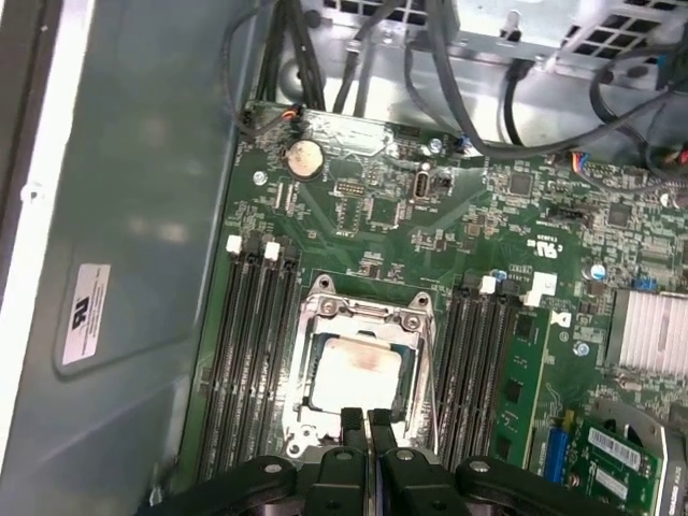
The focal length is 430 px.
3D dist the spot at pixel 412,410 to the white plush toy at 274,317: White plush toy not visible
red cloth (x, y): Not found
real distance the spot at pixel 403,412 to the spot at pixel 337,402: 4cm
camera range to the cpu cover: 23cm
